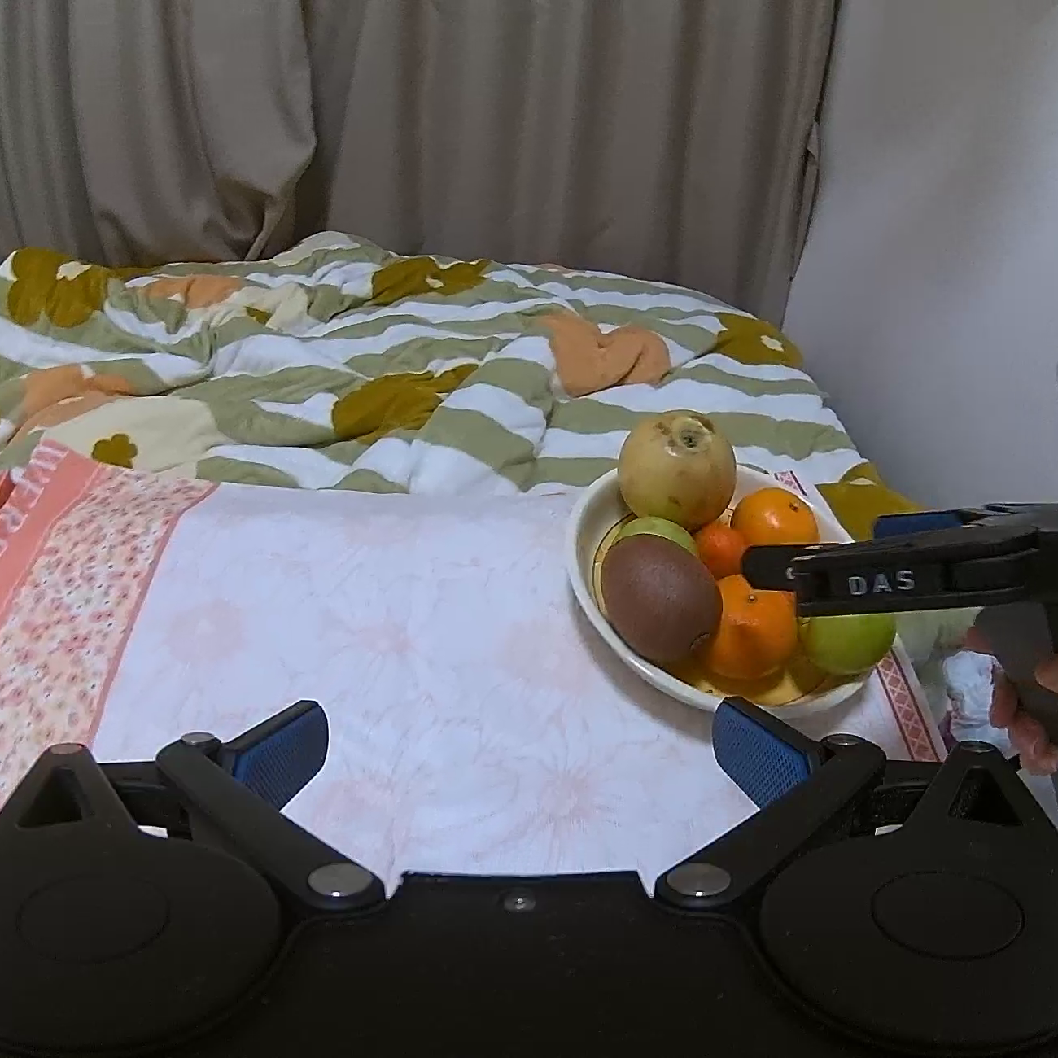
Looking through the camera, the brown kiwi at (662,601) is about 27.5 cm away.
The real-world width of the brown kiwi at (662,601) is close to 6.4 cm.
